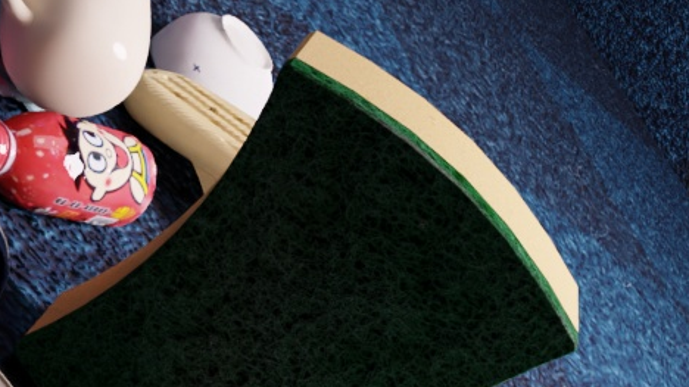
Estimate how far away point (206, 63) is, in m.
1.11
